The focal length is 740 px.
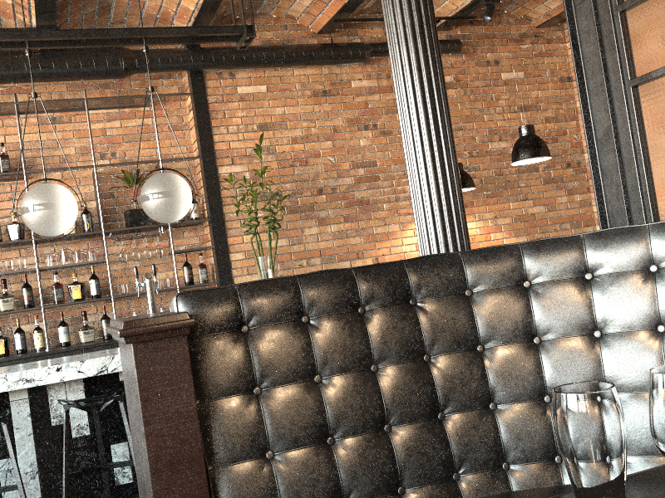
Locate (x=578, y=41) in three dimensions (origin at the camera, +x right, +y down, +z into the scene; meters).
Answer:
(1.05, -0.89, 3.18)

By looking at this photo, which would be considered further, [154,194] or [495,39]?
[495,39]

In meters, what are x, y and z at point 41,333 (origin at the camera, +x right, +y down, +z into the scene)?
(-2.45, 0.71, 6.14)

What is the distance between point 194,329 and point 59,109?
17.1ft

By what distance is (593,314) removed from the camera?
7.23 feet

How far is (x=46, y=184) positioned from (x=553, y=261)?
11.0ft

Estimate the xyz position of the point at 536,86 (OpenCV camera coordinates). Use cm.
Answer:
(218, -174, 792)

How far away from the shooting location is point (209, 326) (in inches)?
79.6

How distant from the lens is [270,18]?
6.91 m

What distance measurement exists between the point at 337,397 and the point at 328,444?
130mm

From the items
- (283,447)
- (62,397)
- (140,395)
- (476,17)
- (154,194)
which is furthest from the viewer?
(476,17)

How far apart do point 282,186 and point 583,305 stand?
448 centimetres

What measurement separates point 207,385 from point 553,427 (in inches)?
39.9

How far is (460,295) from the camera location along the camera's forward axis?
2.28m

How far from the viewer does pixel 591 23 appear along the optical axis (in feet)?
10.2

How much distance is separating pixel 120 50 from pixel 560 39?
4.73m

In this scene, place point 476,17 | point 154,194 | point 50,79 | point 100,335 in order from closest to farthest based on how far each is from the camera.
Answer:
point 154,194, point 50,79, point 100,335, point 476,17

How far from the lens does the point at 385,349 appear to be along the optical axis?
7.12 feet

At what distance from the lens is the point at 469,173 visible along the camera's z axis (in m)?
7.55

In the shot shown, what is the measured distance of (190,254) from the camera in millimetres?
6869

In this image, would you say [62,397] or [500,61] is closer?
[62,397]

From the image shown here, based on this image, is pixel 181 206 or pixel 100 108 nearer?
pixel 181 206

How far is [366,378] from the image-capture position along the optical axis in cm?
213
